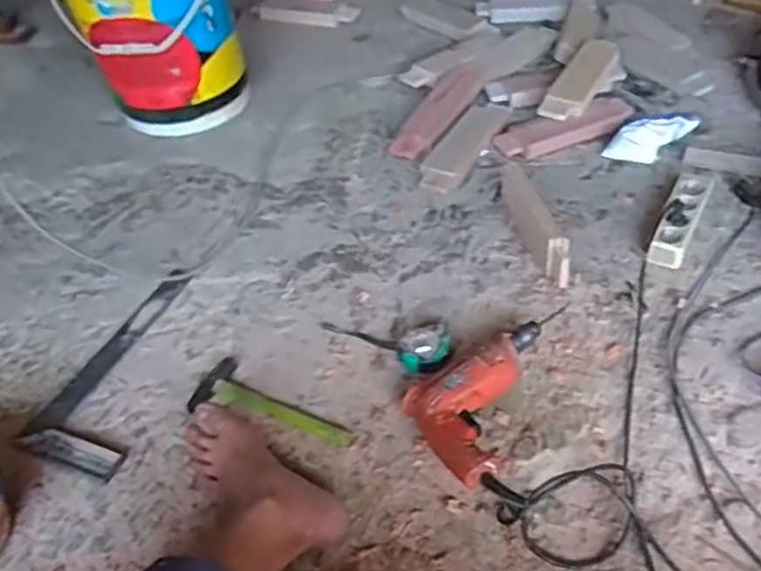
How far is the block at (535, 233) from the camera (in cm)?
109.2
